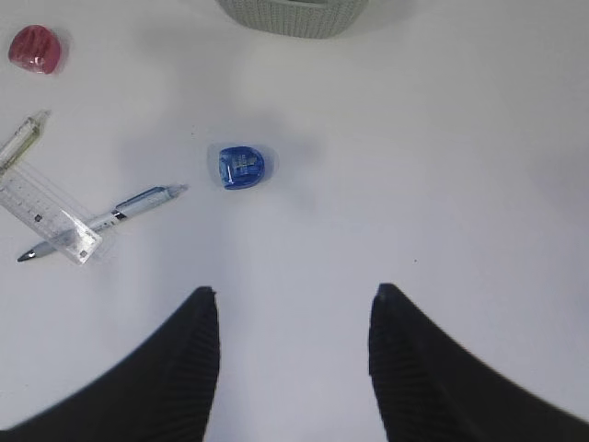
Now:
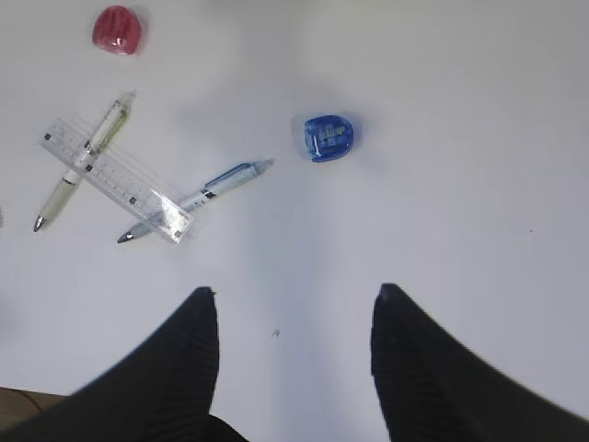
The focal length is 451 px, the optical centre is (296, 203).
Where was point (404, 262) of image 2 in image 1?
[306, 286]
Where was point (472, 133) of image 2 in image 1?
[370, 171]
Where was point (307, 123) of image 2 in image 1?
[222, 152]
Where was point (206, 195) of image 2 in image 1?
[116, 216]
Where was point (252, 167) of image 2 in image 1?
[166, 190]
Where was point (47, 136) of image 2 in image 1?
out of view
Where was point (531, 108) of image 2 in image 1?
[419, 152]
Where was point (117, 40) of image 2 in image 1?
[35, 58]
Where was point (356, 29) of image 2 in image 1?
[272, 70]
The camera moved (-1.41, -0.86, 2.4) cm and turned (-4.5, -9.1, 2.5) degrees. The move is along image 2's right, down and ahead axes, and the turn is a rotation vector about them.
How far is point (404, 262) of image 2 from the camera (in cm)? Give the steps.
In image 1: (306, 286)
Lens distortion: small
Corrected for the turn = (306, 286) rotated by (4.5, 9.1, -2.5) degrees = (381, 249)
Shift in x = 381 − 404 = -23 px
Pixels from centre = 381 − 296 = 85 px
Depth = (focal length × move right − pixels from centre × move ahead) / shift = (451 × (-1.41) − 85 × 2.4) / (-23) = (-635.91 − 204) / (-23) = -839.91 / (-23) = 36.5 cm
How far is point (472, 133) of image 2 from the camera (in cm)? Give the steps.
In image 1: (370, 171)
Lens distortion: small
Corrected for the turn = (370, 171) rotated by (4.5, 9.1, -2.5) degrees = (445, 128)
Shift in x = 445 − 472 = -27 px
Pixels from centre = 445 − 296 = 149 px
Depth = (focal length × move right − pixels from centre × move ahead) / shift = (451 × (-1.41) − 149 × 2.4) / (-27) = (-635.91 − 357.6) / (-27) = -993.51 / (-27) = 36.8 cm
